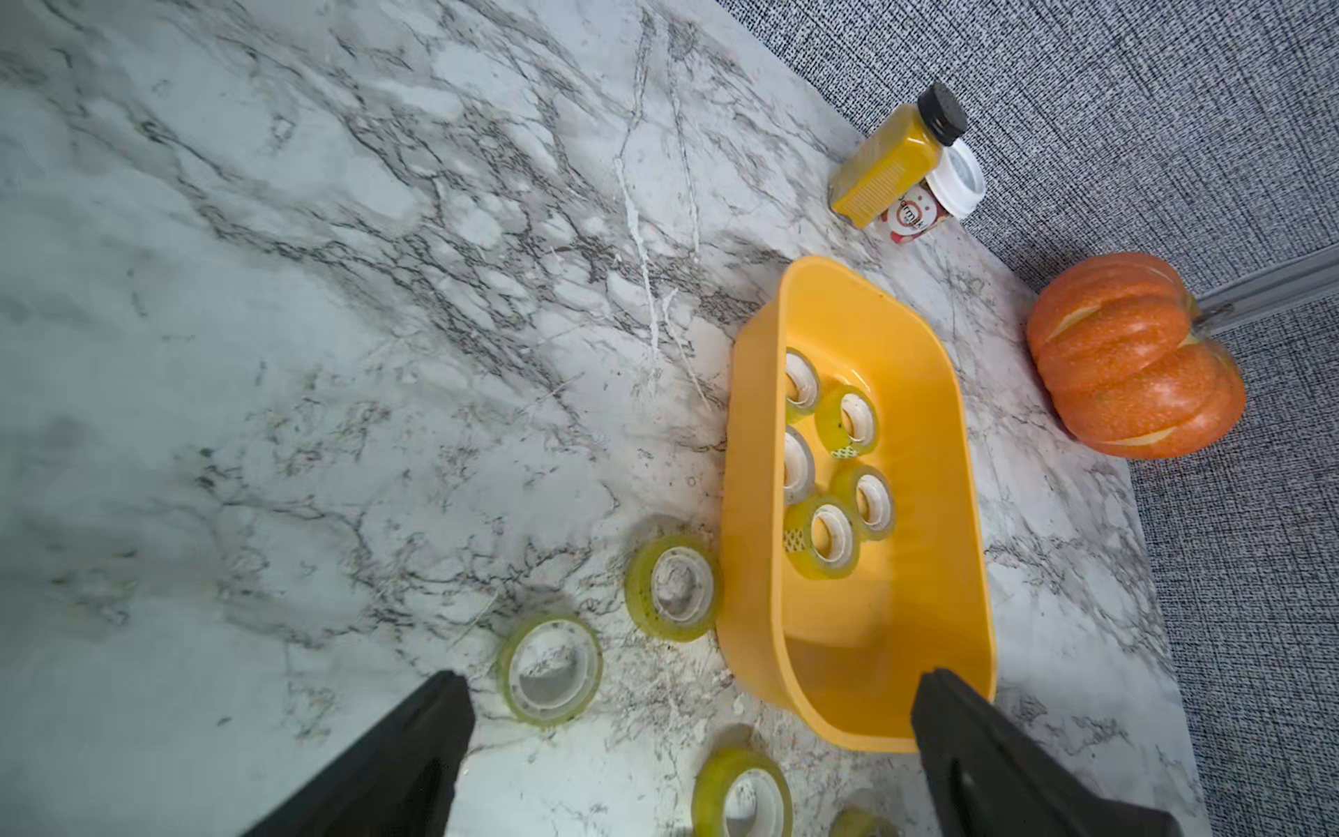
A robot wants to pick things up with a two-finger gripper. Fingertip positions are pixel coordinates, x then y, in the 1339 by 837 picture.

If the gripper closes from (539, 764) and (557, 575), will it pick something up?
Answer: Yes

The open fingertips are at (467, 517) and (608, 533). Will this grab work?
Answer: No

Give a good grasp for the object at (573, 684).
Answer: [[511, 753], [576, 589]]

